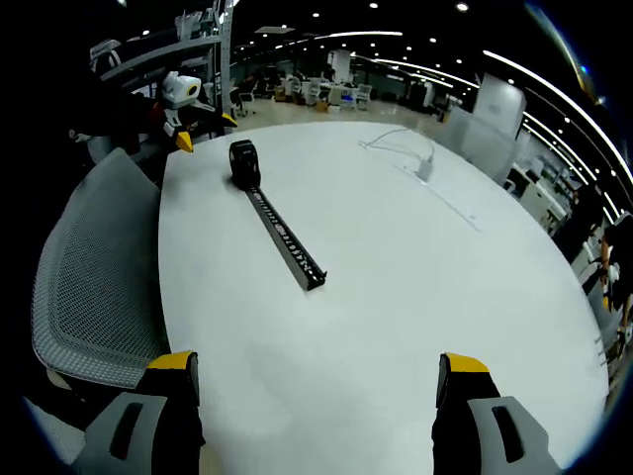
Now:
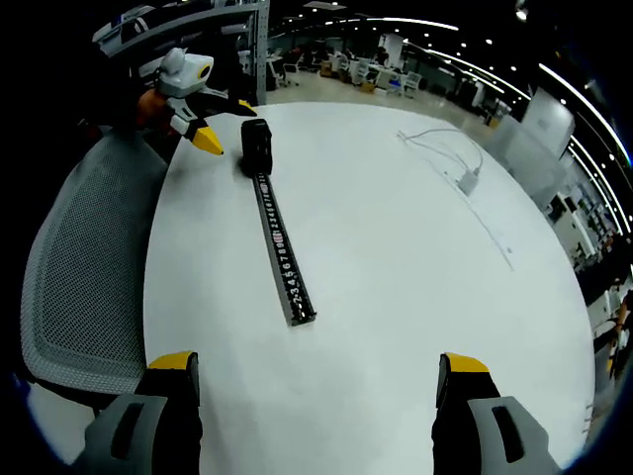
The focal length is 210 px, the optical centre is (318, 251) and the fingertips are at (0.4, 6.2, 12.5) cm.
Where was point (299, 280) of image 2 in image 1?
[307, 259]
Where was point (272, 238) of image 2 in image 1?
[276, 230]
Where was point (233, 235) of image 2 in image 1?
[240, 234]
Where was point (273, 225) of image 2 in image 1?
[273, 220]
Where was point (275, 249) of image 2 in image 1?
[281, 238]
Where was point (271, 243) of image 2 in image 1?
[276, 234]
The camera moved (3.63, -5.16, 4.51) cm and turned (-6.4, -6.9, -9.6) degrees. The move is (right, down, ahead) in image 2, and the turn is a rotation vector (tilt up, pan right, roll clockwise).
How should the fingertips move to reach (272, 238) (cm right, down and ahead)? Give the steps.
In image 1: (276, 230)
Lens distortion: small
Corrected for the turn = (276, 230) rotated by (6.4, 6.9, 9.6) degrees = (307, 202)
Parallax in y = 202 − 238 = -36 px
Pixels from centre = 202 − 251 = -49 px
Depth = (focal length × move down − pixels from centre × move ahead) / parallax = (210 × (-5.16) − (-49) × 4.51) / (-36) = (-1083.6 − (-220.99)) / (-36) = -862.61 / (-36) = 24.0 cm
Right of the camera = (x − centre x) × depth / focal length = (272 − 318) × 24.0 / 210 = -5.3 cm
Down from the camera = (y − centre y) × depth / focal length = (238 − 251) × 24.0 / 210 = -1.5 cm
Offset = (right, down, depth) − fingertips = (-5.3, -1.5, 24.0) − (0.4, 6.2, 12.5) = (-5.7, -7.7, 11.5) cm
Between the fingers? no
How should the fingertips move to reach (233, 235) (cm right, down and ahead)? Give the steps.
In image 1: (240, 234)
Lens distortion: small
Corrected for the turn = (240, 234) rotated by (6.4, 6.9, 9.6) degrees = (272, 201)
Parallax in x = 272 − 233 = 39 px
Pixels from centre = 272 − 318 = -46 px
Depth = (focal length × move right − pixels from centre × move ahead) / parallax = (210 × 3.63 − (-46) × 4.51) / 39 = (762.3 − (-207.46)) / 39 = 969.76 / 39 = 24.9 cm
Right of the camera ≈ -10.6 cm
Down from the camera ≈ -2.1 cm
Offset = (right, down, depth) − fingertips = (-10.6, -2.1, 24.9) − (0.4, 6.2, 12.5) = (-11.0, -8.3, 12.4) cm
Between the fingers? no
